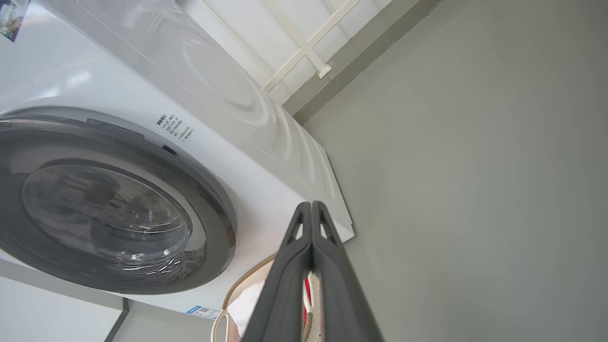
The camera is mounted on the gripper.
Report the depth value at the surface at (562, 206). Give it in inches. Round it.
13 in.
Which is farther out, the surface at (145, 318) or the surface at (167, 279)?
The surface at (145, 318).
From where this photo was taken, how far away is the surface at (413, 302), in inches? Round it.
16 in.
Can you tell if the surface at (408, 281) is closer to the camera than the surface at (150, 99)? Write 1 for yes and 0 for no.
0
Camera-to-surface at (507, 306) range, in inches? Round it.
13 in.
